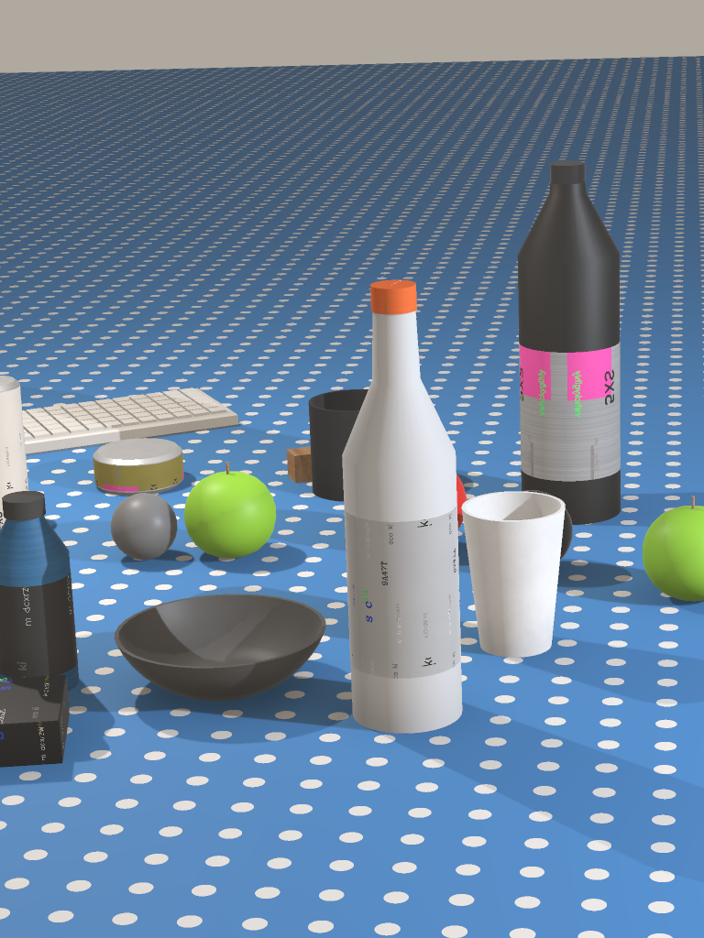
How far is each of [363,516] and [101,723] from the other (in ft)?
0.80

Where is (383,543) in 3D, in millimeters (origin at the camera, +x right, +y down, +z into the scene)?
(21, 49, 1409)

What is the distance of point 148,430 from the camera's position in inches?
86.87

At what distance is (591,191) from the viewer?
3.67 meters

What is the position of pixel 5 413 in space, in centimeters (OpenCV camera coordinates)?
(-30.6, -4.9, 188.8)

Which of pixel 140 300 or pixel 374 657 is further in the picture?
pixel 140 300

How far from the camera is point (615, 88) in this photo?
521.1cm

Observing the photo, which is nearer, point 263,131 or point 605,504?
point 605,504

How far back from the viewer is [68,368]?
2.53 metres

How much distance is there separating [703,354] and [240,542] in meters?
0.87

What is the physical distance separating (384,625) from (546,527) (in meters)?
0.18

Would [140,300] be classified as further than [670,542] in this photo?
Yes

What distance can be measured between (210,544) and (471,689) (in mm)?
357

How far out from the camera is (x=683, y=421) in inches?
86.30

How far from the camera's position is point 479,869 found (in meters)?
1.25

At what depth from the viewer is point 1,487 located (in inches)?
74.88

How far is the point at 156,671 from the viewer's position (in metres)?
1.48
